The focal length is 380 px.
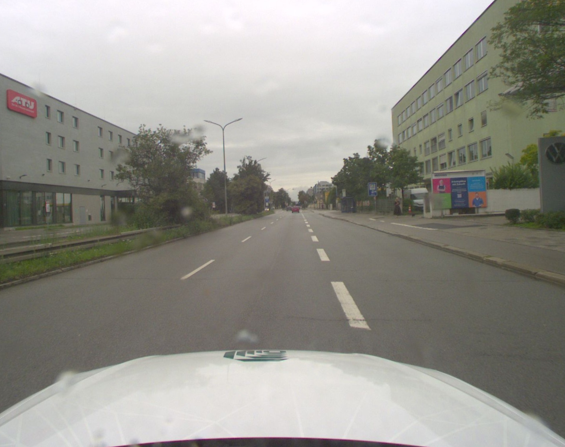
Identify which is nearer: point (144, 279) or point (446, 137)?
point (144, 279)

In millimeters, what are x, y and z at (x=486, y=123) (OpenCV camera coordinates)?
(19994, -9785, 39324)

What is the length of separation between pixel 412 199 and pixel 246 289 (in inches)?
1351

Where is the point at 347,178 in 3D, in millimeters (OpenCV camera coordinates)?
(9426, -6712, 57557)

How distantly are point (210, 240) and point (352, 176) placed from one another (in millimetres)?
50768

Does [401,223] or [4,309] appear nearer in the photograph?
[4,309]

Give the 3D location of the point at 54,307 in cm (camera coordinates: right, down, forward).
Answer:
(-353, 127, 567)

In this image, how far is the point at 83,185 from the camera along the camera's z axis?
4924 cm

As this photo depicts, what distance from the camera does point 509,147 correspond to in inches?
1396

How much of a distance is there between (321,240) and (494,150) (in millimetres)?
28567

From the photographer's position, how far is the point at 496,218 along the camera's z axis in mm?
24912

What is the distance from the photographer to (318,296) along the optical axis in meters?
6.48

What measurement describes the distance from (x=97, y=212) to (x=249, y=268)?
50.7m

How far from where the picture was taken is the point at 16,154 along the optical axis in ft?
121

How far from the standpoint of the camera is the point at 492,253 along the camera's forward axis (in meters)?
11.1

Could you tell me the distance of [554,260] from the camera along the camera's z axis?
31.1 ft

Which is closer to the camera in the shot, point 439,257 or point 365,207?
point 439,257

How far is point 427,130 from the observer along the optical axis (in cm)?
5589

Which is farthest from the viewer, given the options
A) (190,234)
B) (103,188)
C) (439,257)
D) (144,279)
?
(103,188)

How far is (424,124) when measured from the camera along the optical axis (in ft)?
187

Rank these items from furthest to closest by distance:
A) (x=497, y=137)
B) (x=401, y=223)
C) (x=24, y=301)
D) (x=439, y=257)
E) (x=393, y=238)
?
(x=497, y=137)
(x=401, y=223)
(x=393, y=238)
(x=439, y=257)
(x=24, y=301)

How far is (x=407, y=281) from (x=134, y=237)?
1060 centimetres

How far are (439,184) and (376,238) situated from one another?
13.3 meters
